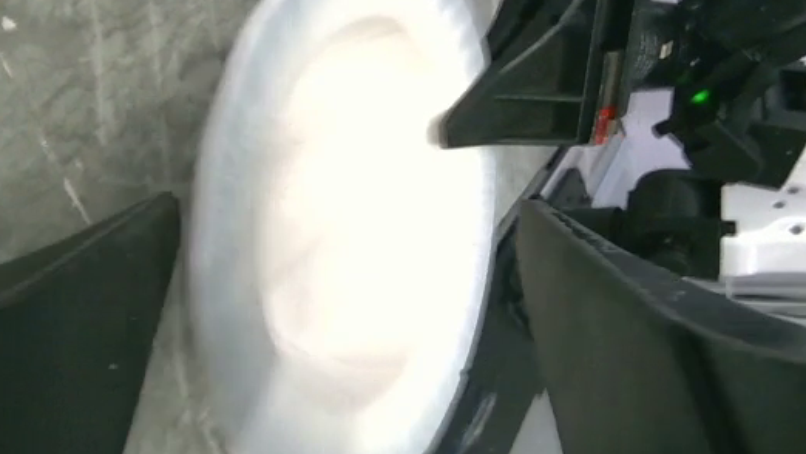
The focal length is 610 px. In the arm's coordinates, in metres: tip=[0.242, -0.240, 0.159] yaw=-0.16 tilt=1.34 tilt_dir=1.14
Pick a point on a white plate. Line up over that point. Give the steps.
White plate: at (340, 241)
Spot straight below the gripper: (80, 258)
Gap right in the image ≈ 0.063 m
Gap up in the image ≈ 0.008 m
Image right, in the arm's axes = (cos(yaw), sin(yaw)) = (cos(-0.16), sin(-0.16)) = (0.987, -0.159)
Image up, in the arm's axes = (-sin(yaw), cos(yaw)) = (0.159, 0.987)
Move = gap right × image right + gap up × image up = 0.063 × (0.987, -0.159) + 0.008 × (0.159, 0.987) = (0.063, -0.002) m
Goal = tip + move = (0.242, -0.240) + (0.063, -0.002) = (0.305, -0.242) m
Distance to move = √(0.063² + (-0.002)²) = 0.063 m
Lined up to begin with (within 0.02 m)? 0.063 ≥ 0.02, so no
